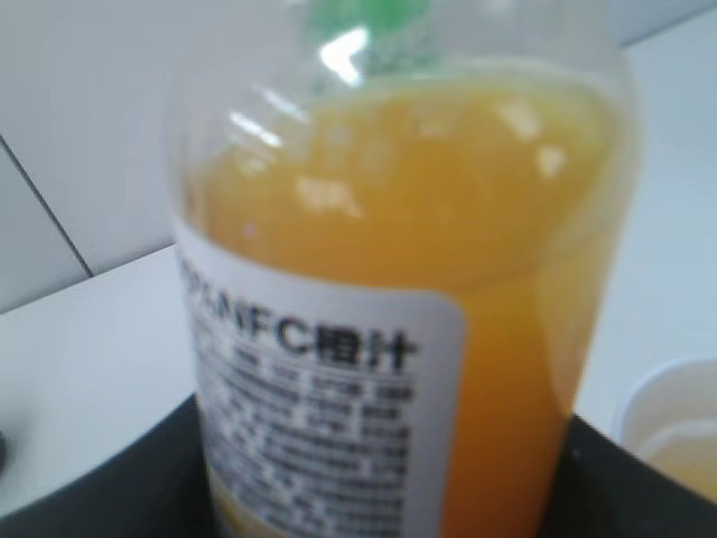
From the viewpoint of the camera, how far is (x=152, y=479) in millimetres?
74

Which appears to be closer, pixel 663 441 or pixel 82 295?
pixel 663 441

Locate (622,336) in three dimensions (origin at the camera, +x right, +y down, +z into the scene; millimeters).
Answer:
(137, 44, 292)

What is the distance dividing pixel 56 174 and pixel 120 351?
0.436 ft

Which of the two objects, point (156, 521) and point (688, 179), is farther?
point (688, 179)

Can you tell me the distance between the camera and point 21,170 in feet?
1.228

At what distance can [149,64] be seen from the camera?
36.7 cm

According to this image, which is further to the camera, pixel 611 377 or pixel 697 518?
pixel 611 377

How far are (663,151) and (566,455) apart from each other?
40.2 cm

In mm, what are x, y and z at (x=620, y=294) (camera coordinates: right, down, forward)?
(147, 24, 316)

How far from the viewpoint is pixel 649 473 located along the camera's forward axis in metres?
0.076

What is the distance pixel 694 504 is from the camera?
0.222 ft

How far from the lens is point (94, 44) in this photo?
0.348 meters

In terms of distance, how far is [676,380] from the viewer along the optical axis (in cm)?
25.2

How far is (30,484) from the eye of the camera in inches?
11.10

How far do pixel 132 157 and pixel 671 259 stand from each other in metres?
0.361

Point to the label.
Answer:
(325, 414)

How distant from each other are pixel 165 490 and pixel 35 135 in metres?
0.363
